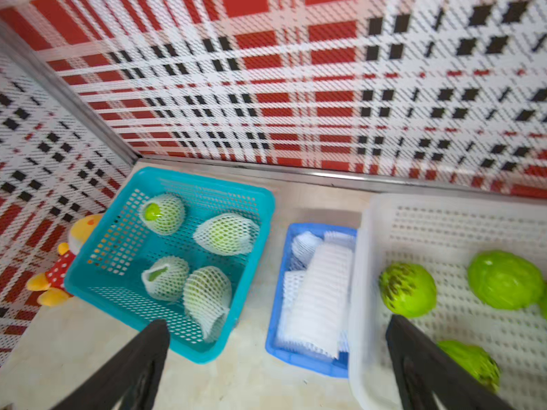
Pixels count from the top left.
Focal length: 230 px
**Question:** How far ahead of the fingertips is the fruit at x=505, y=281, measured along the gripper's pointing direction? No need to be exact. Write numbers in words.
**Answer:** six inches

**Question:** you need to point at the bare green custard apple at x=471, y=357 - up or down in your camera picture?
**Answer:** down

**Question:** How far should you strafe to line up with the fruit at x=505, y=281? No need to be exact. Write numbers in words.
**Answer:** right by twelve inches

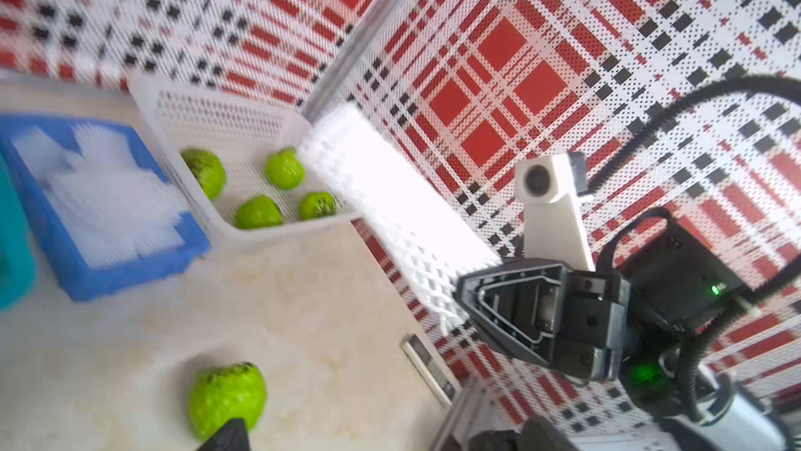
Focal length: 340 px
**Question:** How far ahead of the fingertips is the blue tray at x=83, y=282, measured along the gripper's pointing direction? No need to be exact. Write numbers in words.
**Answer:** eight inches

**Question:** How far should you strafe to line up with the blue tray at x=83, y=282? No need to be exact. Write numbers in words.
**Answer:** left by eleven inches

